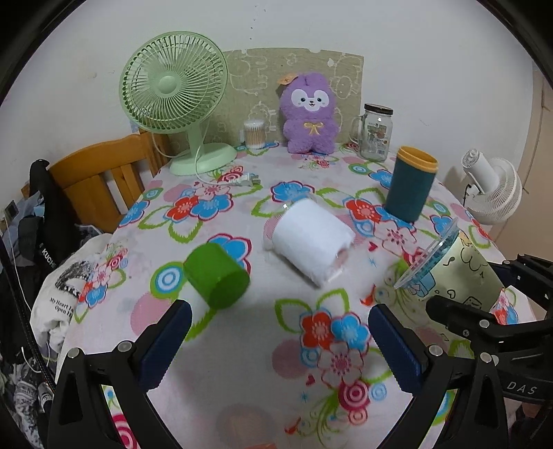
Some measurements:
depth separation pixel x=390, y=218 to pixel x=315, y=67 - 12 cm
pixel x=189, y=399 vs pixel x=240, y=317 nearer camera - pixel x=189, y=399
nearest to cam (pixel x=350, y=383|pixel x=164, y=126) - pixel x=350, y=383
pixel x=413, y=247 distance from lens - 25 cm
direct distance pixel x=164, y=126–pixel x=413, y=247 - 48 cm
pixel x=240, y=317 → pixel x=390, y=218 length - 26 cm
